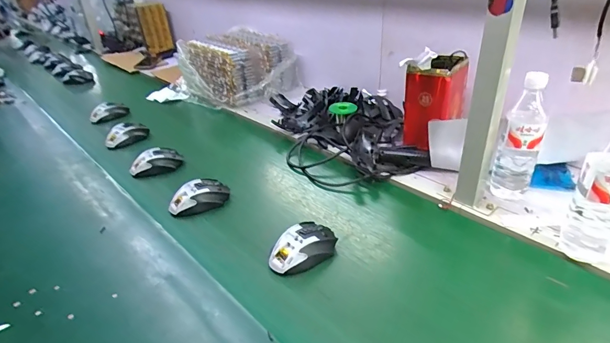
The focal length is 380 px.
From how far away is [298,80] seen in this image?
1261 mm

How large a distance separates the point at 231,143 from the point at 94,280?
0.56 m

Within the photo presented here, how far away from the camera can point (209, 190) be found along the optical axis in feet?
2.43

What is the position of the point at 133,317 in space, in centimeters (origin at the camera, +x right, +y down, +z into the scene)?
(-24.2, 20.7, 54.2)

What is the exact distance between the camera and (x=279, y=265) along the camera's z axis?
0.58 metres

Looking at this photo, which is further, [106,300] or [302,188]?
[302,188]

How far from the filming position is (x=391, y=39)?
3.242 ft

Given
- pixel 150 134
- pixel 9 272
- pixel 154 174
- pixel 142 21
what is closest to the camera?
pixel 9 272

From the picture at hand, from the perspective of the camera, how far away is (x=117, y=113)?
1.14 metres

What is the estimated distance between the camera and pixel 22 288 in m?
0.58

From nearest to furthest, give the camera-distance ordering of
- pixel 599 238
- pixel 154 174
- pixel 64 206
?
pixel 599 238 → pixel 64 206 → pixel 154 174

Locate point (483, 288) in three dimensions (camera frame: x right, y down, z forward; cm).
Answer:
(35.0, 23.0, 75.2)

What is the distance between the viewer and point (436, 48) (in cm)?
94.0

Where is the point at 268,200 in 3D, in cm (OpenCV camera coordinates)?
(-7.3, 5.9, 76.6)

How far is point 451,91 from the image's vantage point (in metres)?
0.77

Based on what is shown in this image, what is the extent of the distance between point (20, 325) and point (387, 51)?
0.94 meters

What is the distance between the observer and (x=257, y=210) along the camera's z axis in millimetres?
740

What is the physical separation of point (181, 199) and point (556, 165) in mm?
744

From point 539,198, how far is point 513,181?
7.2cm

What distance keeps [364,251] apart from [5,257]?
2.055 feet

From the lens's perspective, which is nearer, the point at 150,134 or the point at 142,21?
the point at 150,134

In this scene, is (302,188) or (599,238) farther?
(302,188)

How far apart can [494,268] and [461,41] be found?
52.0 cm
